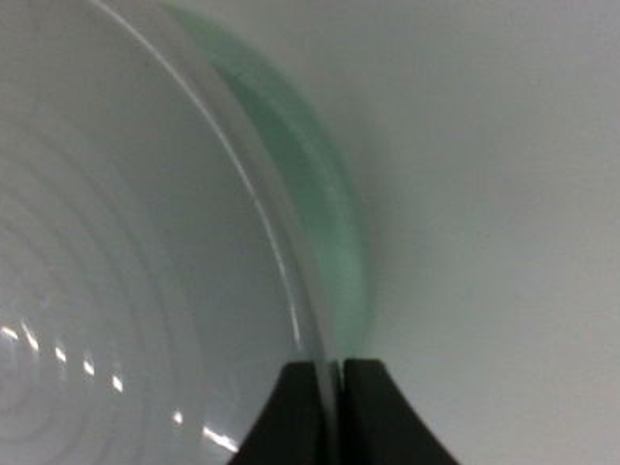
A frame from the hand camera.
* **deeper object, the mint bowl located at (319, 177) vs the point at (204, 238):** The mint bowl located at (319, 177)
* **point-to-point distance the point at (349, 96)–the mint bowl located at (319, 177):** 2.9 cm
* **estimated depth of the point at (349, 96):** 24.0 cm
